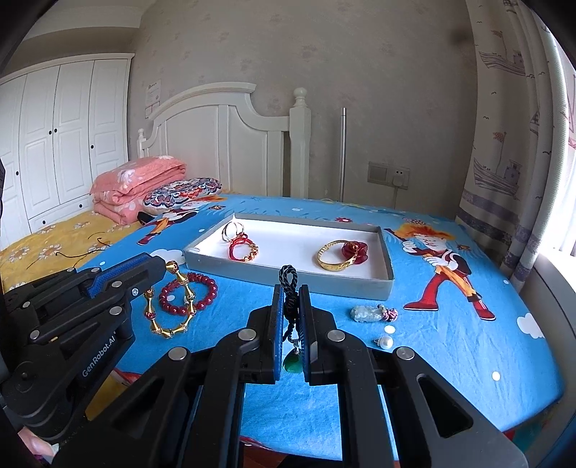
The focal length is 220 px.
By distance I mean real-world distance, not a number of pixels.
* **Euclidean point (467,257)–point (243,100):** 111 cm
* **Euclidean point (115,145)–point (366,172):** 229 cm
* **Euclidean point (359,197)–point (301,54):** 74 cm
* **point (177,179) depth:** 123 cm
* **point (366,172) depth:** 87 cm
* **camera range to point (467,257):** 34 cm
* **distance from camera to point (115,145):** 157 cm
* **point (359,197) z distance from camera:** 93 cm
